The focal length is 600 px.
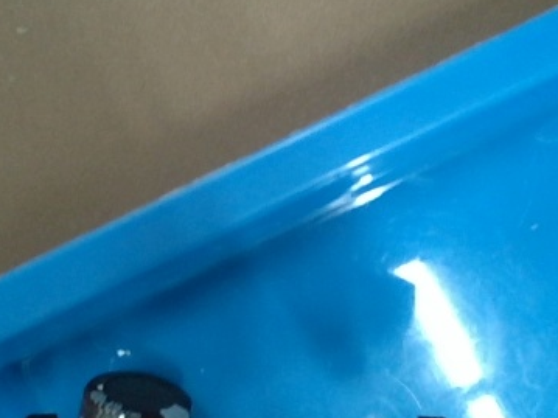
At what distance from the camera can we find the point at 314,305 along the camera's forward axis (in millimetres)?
175

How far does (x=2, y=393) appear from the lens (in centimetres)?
17.4

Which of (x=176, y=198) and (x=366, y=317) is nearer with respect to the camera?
(x=176, y=198)

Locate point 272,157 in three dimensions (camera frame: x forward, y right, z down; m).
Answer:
(0.141, -0.001, -0.012)

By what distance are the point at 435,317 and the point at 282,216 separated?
61 mm

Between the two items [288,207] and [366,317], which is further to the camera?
[366,317]

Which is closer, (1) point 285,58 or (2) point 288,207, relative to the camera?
(2) point 288,207

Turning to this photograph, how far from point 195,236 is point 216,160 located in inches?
1.46

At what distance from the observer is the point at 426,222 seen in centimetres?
17.4

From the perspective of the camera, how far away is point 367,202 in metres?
0.173

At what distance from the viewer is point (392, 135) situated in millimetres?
141

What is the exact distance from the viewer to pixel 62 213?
0.573 feet

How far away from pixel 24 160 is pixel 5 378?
2.52 inches

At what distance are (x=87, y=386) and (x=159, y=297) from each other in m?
0.031

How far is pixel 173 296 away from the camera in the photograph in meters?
0.174

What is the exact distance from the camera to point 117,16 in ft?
0.555

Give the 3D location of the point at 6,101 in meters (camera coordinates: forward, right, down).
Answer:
(0.171, -0.078, -0.031)

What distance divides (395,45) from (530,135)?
46 millimetres

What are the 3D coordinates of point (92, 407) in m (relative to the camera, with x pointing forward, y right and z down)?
(0.154, -0.048, 0.051)

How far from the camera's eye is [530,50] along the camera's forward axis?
140 millimetres
